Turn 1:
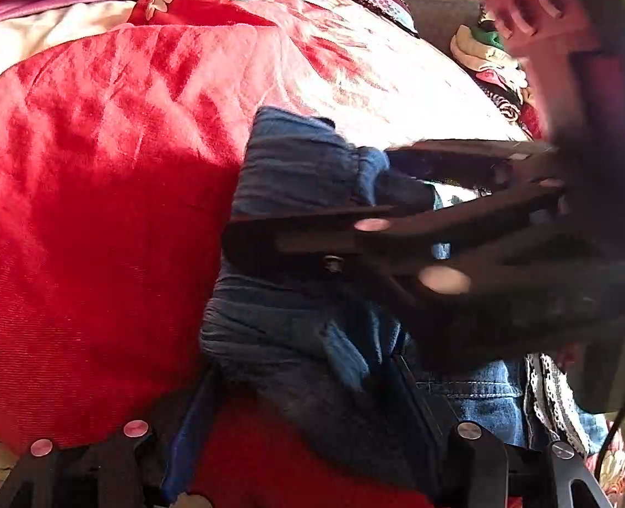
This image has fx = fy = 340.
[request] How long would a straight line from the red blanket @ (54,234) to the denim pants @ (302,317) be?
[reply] 8.9 centimetres
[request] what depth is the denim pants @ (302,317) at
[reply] 9.7 centimetres
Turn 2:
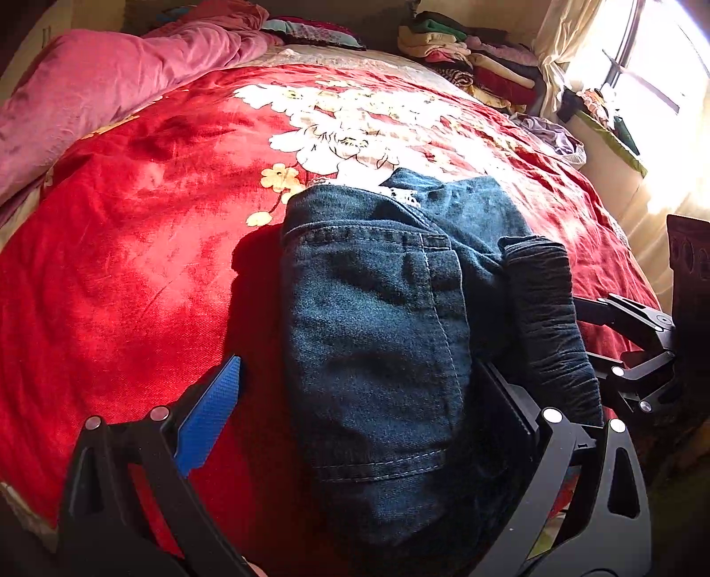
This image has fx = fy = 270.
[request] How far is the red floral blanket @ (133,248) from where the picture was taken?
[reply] 12.4 centimetres
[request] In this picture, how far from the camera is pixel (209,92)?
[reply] 30.2 centimetres
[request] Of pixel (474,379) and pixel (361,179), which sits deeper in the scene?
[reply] pixel (361,179)
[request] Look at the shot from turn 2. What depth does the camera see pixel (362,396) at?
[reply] 8.5 centimetres
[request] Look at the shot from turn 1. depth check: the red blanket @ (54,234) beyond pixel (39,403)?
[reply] yes
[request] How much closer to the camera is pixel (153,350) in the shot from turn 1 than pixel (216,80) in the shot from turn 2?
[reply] 29.8 centimetres
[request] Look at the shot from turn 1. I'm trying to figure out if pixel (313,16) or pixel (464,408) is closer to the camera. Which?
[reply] pixel (464,408)
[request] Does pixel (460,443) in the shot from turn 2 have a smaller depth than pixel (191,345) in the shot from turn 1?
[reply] yes
